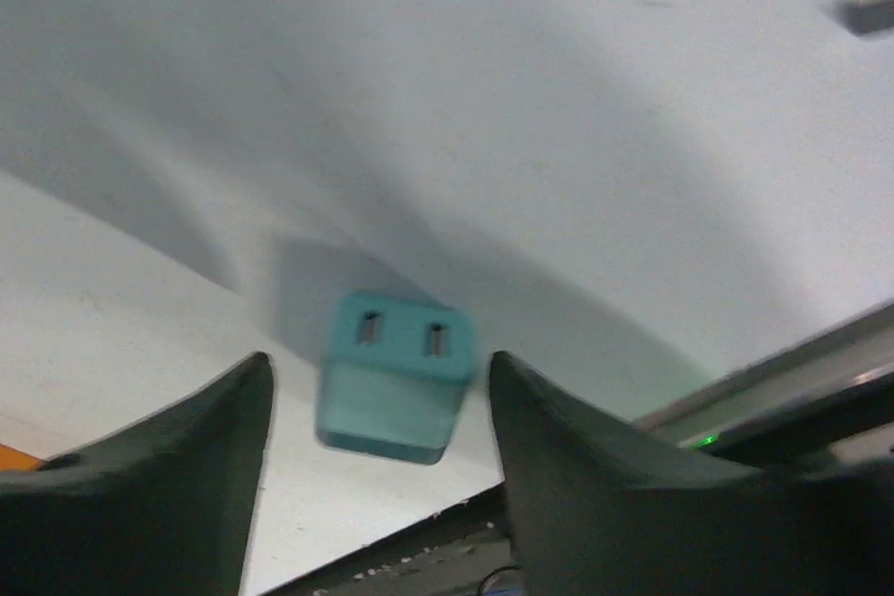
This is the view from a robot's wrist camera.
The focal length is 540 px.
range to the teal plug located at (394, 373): 13.6 cm
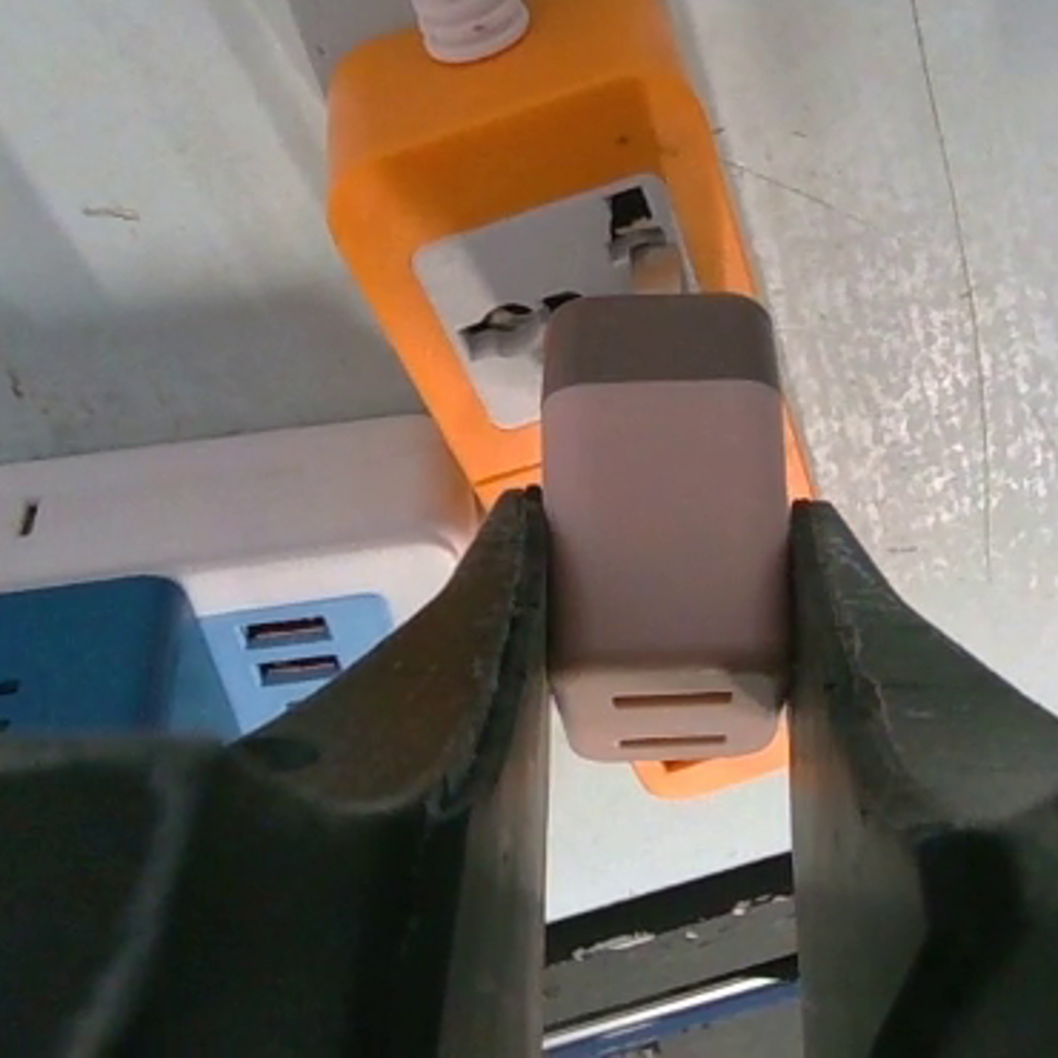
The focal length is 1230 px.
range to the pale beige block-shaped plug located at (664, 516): 12.8 cm
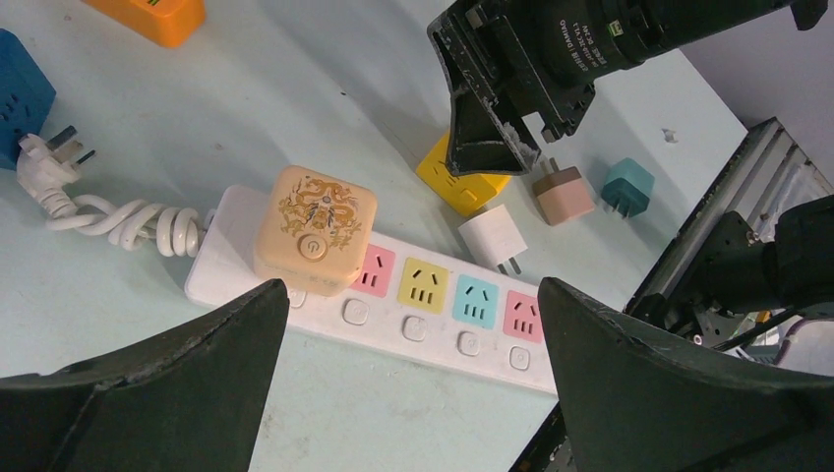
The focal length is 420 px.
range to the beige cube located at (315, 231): 22.2 cm
